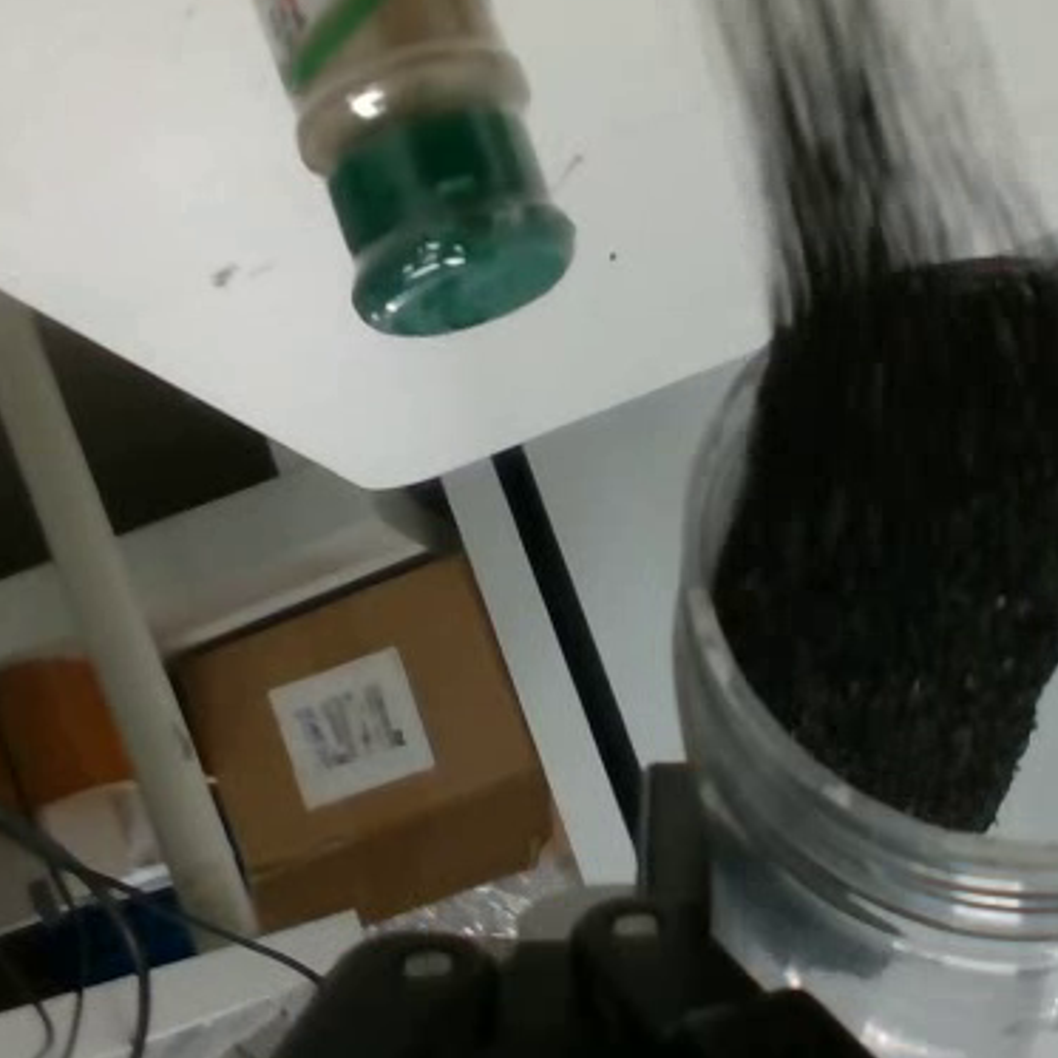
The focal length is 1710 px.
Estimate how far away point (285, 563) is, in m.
1.135
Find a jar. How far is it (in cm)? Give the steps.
Location: (401, 75)
Edges: (305, 158), (527, 88)
Span in pixels = √((527 - 305)² + (158 - 88)²) = 233 px
Physical span ≈ 3.6 cm
Distance from the camera = focal length · physical span / span in pixels = 1710 · 3.6 / 233 = 26.4 cm
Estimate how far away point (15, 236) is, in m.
0.417
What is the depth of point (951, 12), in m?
0.486
